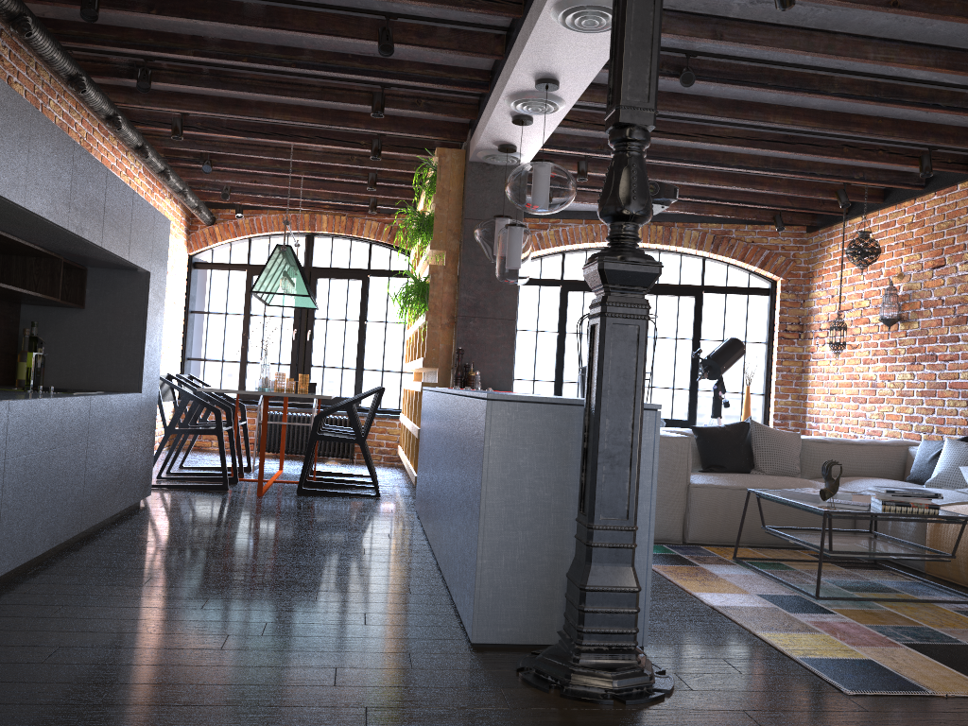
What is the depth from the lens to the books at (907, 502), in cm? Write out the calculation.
Edge pixels: (871, 501), (939, 509)
Actual span across the view ≈ 32.9 cm
Apparent span = sqrt((939 - 871)^2 + (509 - 501)^2) = 68 px
Focal length ≈ 840 px
Depth = focal length * actual span / apparent span = 840 * 32.9 / 68 = 406.4 cm
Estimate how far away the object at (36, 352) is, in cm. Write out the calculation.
Edge pixels: (36, 321), (30, 390)
Actual span across the view ≈ 39.3 cm
Apparent span = sqrt((36 - 30)^2 + (390 - 321)^2) = 69 px
Depth = focal length * actual span / apparent span = 840 * 39.3 / 69 = 478.4 cm
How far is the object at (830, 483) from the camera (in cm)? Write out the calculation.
Edge pixels: (831, 459), (828, 501)
Actual span across the view ≈ 19.2 cm
Apparent span = sqrt((831 - 828)^2 + (501 - 459)^2) = 42 px
Depth = focal length * actual span / apparent span = 840 * 19.2 / 42 = 384.0 cm
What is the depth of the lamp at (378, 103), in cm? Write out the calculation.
Edge pixels: (380, 87), (379, 119)
Actual span across the view ≈ 19.7 cm
Apparent span = sqrt((380 - 379)^2 + (119 - 87)^2) = 32 px
Depth = focal length * actual span / apparent span = 840 * 19.7 / 32 = 517.1 cm
